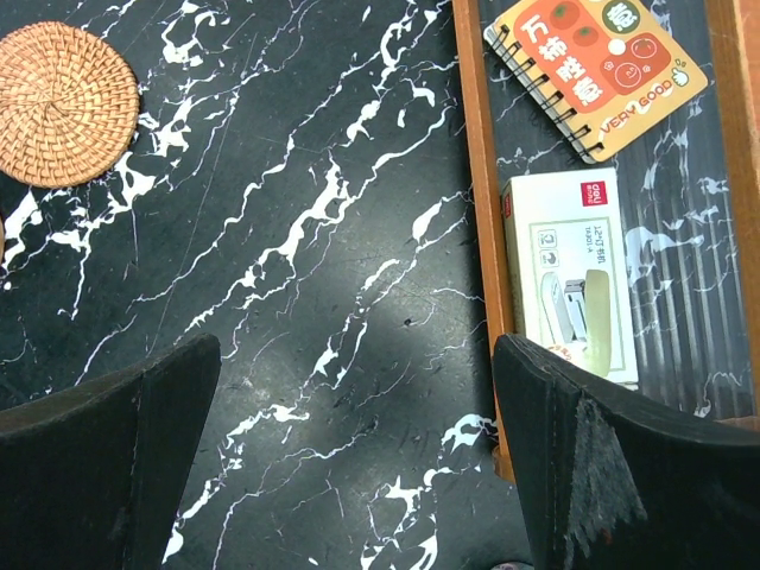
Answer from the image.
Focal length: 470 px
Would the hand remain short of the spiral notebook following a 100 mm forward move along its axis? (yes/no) Yes
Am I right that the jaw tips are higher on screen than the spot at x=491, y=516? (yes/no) Yes
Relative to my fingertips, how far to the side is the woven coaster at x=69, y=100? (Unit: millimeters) left by 172
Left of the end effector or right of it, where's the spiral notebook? right
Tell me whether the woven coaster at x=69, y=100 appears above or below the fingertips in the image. Above
